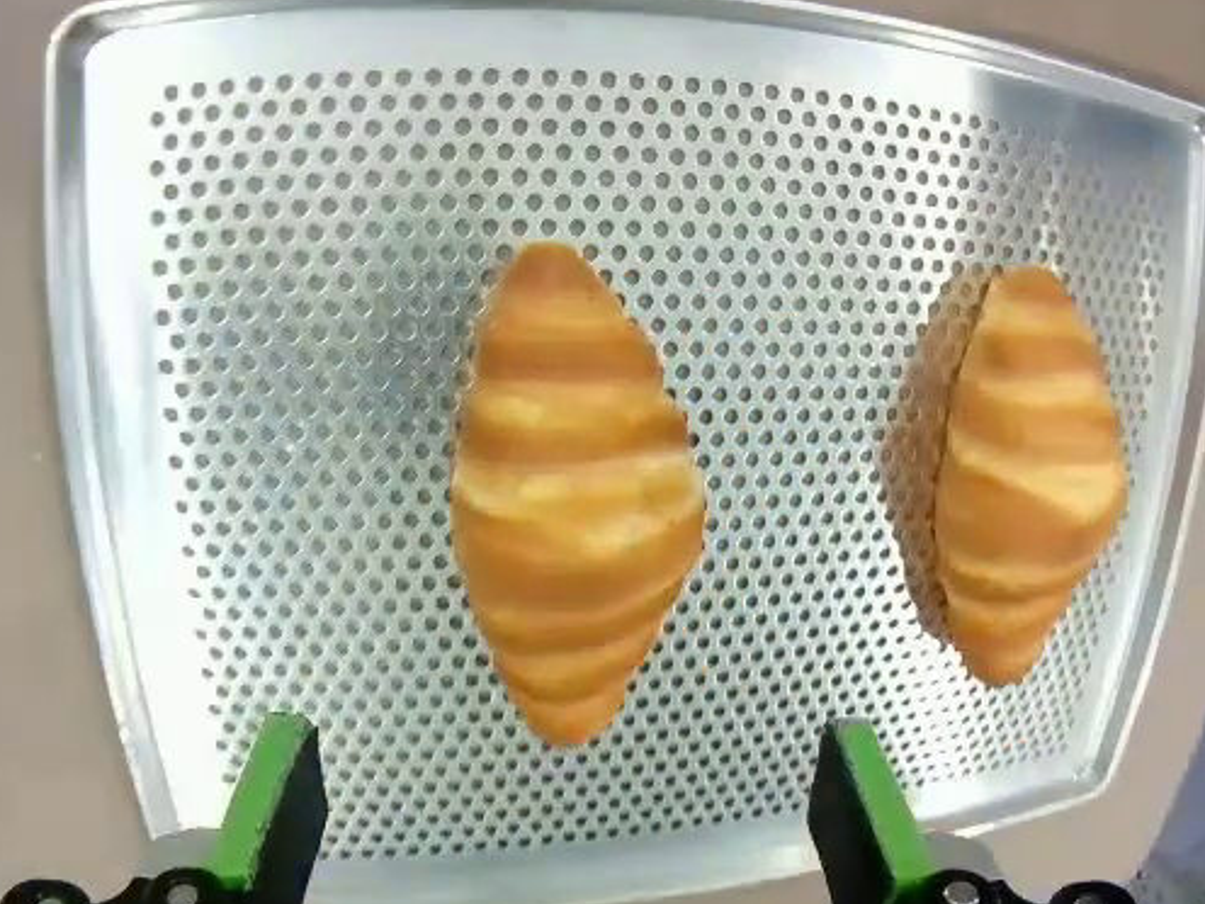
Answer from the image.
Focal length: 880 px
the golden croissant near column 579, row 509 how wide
Close to 6.4cm.
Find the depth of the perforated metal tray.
Around 21.9cm.
